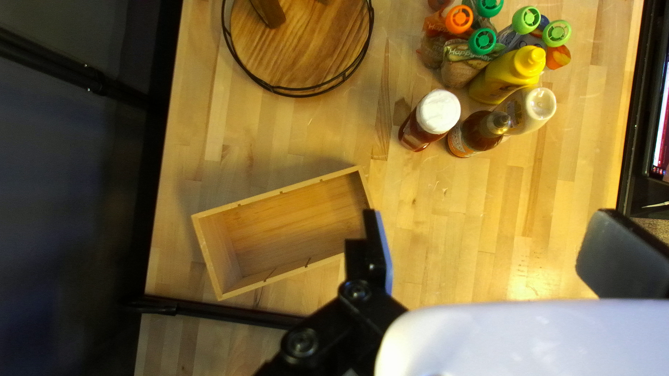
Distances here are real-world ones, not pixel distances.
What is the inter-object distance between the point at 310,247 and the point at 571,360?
554mm

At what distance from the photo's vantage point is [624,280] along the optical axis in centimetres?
12.7

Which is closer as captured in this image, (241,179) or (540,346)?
(540,346)

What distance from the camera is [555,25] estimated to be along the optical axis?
1.519ft

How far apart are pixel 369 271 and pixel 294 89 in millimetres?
526

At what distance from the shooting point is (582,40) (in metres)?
0.604

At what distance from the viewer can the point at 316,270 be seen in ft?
2.037

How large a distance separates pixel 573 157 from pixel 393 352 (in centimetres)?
66.4

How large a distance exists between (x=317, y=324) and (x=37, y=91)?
0.667 meters

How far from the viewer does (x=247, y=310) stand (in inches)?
24.58

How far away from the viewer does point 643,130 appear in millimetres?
593

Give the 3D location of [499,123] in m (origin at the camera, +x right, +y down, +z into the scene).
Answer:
(0.208, -0.090, 0.455)

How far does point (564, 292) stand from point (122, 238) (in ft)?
2.801

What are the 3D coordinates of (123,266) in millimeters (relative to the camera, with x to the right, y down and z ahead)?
(-453, 155, 792)

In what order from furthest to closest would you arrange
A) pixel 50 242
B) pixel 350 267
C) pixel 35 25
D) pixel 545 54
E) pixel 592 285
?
pixel 50 242 > pixel 35 25 > pixel 545 54 > pixel 592 285 > pixel 350 267

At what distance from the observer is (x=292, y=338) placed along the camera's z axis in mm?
95

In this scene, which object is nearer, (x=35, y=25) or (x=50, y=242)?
(x=35, y=25)

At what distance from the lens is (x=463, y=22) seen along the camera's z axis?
0.457 meters

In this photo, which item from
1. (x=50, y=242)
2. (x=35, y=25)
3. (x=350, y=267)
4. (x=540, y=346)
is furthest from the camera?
(x=50, y=242)

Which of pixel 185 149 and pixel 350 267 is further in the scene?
pixel 185 149

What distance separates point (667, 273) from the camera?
11.1cm

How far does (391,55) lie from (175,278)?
531 mm

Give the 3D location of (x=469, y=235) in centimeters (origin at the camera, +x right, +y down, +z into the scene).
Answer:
(22.8, 6.8, 61.2)
